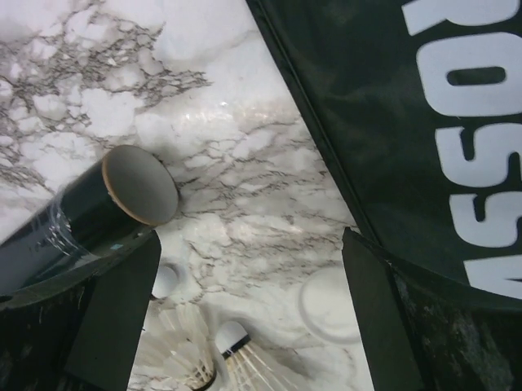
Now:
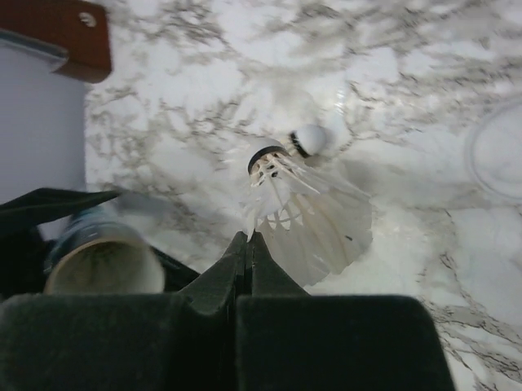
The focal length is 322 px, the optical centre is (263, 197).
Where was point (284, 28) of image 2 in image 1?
hidden
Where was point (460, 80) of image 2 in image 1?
[278, 247]
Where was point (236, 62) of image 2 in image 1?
hidden
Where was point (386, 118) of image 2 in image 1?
[227, 274]
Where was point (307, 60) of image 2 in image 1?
hidden
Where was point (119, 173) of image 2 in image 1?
out of view
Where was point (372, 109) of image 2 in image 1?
[213, 266]
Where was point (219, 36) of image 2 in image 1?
[41, 183]
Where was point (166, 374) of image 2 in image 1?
on the gripper
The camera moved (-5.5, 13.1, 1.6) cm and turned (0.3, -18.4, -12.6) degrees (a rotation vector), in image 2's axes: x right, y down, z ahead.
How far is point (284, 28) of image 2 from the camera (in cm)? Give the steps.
In image 1: hidden, so can't triangulate
Depth by eye ≈ 30.1 cm
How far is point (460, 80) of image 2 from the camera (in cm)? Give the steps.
In image 1: (278, 247)
Lens distortion: small
With the camera's turn undone = (278, 247) rotated by (-0.3, 18.4, 12.6) degrees = (373, 266)
Parallax in y = 266 − 80 = 186 px
Pixels from centre = 266 − 197 = 69 px
Depth = (focal length × move down − pixels from centre × move ahead) / parallax = (322 × 13.1 − 69 × 1.6) / 186 = (4218.2 − 110.4) / 186 = 4107.8 / 186 = 22.1 cm
